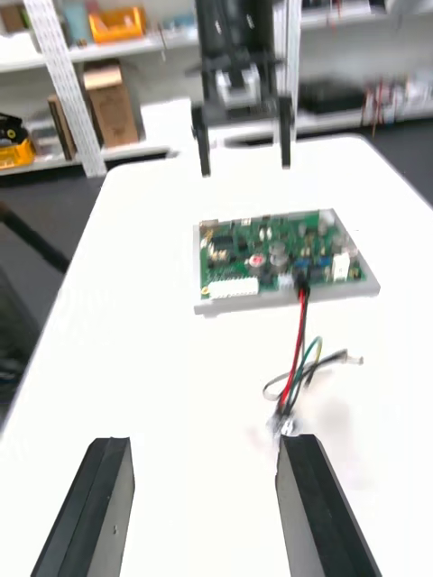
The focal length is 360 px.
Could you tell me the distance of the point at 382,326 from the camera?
0.512 meters

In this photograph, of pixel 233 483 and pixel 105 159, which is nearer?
pixel 233 483

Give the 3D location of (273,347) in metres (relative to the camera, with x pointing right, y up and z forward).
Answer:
(0.086, -0.086, 0.507)

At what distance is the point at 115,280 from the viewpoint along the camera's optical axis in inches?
25.64

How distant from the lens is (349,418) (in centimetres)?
41.8

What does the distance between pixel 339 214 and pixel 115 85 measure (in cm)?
218.9

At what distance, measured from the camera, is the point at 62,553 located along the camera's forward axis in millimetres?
68

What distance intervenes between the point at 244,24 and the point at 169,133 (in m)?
2.410

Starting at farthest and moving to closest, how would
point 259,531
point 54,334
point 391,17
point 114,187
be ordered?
point 391,17 → point 114,187 → point 54,334 → point 259,531

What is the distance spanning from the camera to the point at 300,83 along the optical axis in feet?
8.749

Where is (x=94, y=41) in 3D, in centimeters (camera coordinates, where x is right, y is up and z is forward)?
(-76.0, 157.5, 223.3)

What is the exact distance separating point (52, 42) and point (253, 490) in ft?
8.562

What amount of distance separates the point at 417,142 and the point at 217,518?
287.4cm

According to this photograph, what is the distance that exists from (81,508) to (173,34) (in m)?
2.716

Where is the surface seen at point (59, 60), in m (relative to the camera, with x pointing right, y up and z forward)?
(-0.947, 1.401, 2.160)

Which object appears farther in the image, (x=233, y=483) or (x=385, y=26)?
(x=385, y=26)

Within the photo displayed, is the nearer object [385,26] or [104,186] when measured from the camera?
[104,186]

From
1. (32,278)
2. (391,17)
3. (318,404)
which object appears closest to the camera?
(318,404)

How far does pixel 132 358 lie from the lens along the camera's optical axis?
20.41 inches

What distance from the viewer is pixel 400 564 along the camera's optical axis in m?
0.315

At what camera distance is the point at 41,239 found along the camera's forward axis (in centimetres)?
97.9

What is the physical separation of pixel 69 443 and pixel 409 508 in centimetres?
38.2

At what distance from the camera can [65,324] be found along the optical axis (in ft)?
1.912
